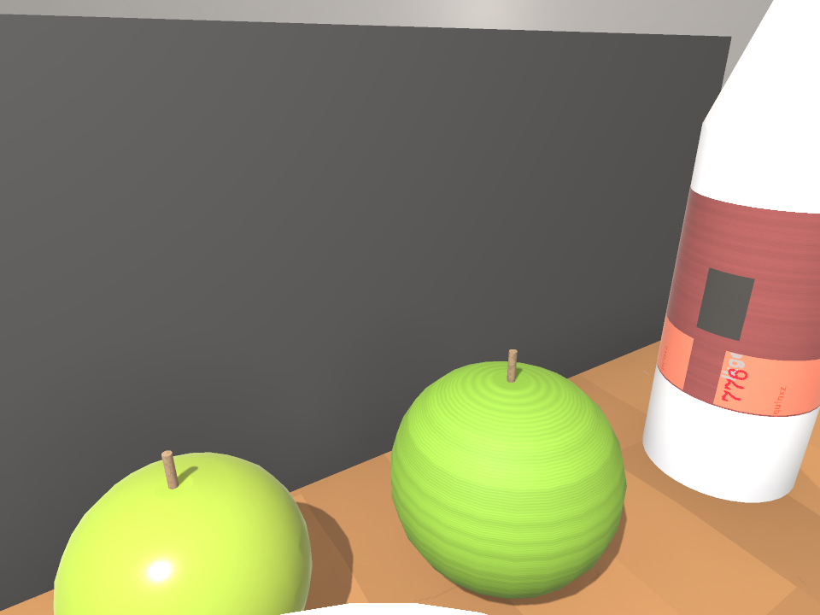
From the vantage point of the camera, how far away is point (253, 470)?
159mm

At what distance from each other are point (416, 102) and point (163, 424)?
0.141m

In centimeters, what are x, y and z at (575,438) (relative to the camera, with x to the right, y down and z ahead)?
(4.6, 3.7, 15.8)

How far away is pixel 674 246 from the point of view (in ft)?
1.064

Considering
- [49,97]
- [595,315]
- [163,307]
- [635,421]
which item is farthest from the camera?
[595,315]

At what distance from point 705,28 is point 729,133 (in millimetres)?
2562

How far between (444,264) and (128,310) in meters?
0.119

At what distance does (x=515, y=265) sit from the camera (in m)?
0.257

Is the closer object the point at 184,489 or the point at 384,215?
the point at 184,489

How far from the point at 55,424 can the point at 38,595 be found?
0.205 feet

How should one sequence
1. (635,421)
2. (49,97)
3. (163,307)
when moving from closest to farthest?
(49,97) < (163,307) < (635,421)

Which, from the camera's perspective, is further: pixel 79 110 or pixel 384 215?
pixel 384 215

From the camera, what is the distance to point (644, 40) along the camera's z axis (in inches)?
10.04

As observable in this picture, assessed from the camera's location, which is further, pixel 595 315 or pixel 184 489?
pixel 595 315

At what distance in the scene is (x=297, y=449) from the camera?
22.4cm

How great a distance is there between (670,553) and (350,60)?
20.1 cm

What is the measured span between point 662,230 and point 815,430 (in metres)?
0.122

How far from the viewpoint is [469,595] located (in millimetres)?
184

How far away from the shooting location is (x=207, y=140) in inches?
6.59

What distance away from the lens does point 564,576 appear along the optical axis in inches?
6.28

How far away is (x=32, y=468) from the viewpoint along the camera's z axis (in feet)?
0.561

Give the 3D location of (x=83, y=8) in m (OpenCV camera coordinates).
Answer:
(-1.438, -1.318, 2.495)

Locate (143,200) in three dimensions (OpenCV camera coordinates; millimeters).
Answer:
(-77, -31, 163)
